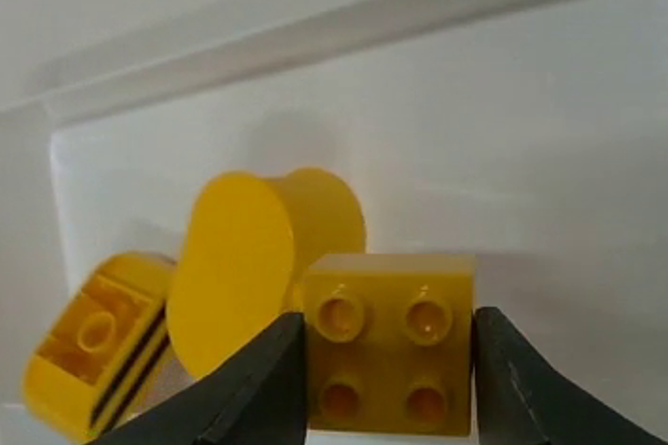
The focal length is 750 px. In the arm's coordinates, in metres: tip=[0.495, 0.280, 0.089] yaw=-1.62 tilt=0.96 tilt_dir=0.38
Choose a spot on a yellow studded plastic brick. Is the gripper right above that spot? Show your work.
Yellow studded plastic brick: at (386, 317)
Spot straight below the gripper: (391, 325)
Error right in the image ≈ 0.005 m
Error up in the image ≈ 0.003 m
Image right, in the arm's axes = (cos(yaw), sin(yaw)) = (cos(-1.62), sin(-1.62)) = (-0.049, -0.999)
Image up, in the arm's axes = (-sin(yaw), cos(yaw)) = (0.999, -0.049)
Move = error right × image right + error up × image up = 0.005 × (-0.049, -0.999) + 0.003 × (0.999, -0.049) = (0.003, -0.005) m
New position = tip + move = (0.495, 0.280) + (0.003, -0.005) = (0.498, 0.275) m
Distance to move = √(0.003² + (-0.005)²) = 0.006 m
Lined up (within 0.02 m)? 0.006 < 0.02, so yes
